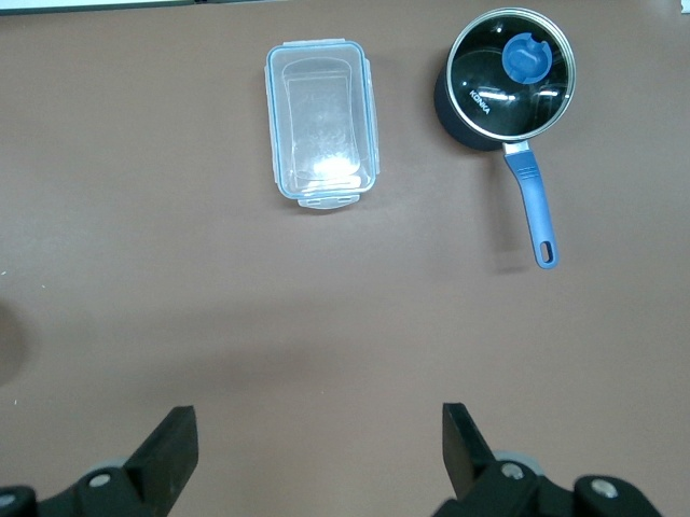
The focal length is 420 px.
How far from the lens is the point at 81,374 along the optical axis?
62.5 centimetres

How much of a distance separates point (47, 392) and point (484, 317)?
674mm

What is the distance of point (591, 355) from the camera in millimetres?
654

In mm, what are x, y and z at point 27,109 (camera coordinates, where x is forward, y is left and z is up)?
(605, 469, 221)

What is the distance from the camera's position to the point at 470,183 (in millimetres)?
635

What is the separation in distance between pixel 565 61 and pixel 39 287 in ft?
2.675

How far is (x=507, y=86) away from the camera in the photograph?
562mm

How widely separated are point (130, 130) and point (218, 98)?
0.137 m

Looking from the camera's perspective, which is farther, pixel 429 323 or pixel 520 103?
pixel 429 323

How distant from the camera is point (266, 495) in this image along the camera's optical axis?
0.643m

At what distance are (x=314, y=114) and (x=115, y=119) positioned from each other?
29.8 centimetres

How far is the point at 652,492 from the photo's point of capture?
667 mm

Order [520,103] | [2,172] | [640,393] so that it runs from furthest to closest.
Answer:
[640,393]
[2,172]
[520,103]

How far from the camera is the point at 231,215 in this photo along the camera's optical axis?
0.623 m

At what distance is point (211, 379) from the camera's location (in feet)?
2.075

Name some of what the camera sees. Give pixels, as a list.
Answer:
- clear lidded box (321, 121)

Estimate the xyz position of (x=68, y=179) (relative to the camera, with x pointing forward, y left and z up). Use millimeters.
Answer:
(612, 413, 120)

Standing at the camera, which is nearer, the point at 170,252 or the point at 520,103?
the point at 520,103
